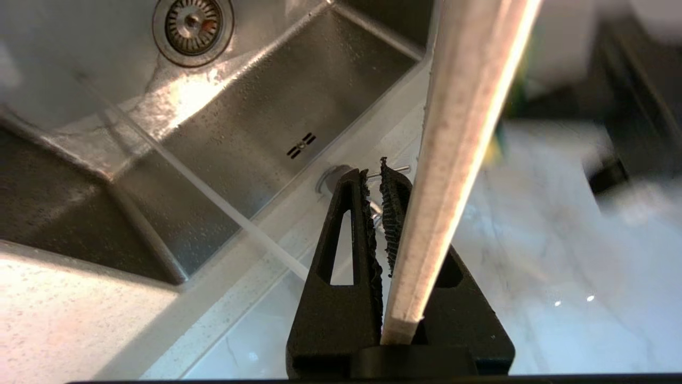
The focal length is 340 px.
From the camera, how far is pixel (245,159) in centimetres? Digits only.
51.4
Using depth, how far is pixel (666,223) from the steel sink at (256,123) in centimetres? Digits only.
66.9
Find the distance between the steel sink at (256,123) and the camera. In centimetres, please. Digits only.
53.2
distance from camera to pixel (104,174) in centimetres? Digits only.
48.8
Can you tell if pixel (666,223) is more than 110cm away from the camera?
No.
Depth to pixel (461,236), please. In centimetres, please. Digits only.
54.7
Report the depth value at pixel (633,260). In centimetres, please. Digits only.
51.2
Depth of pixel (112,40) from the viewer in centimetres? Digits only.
39.3
